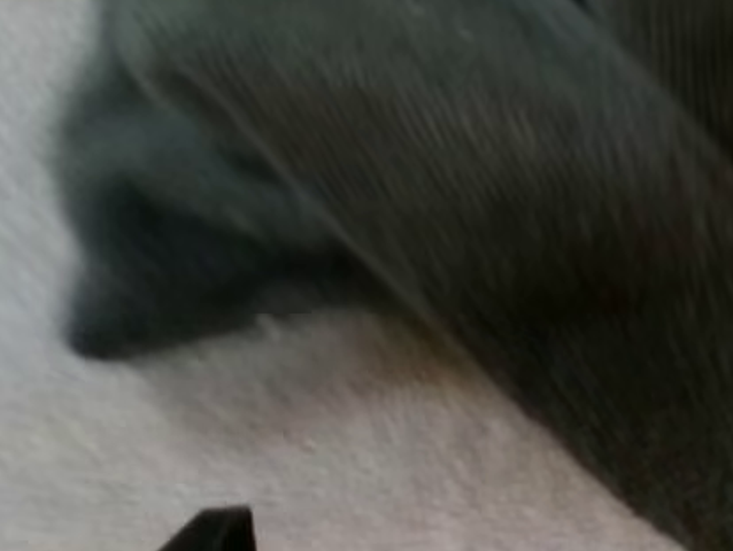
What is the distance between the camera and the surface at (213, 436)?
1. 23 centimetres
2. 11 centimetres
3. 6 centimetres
1
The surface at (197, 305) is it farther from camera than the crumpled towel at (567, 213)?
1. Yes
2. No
1
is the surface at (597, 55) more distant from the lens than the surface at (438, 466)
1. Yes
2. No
2
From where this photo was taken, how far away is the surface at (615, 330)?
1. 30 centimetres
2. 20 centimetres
2
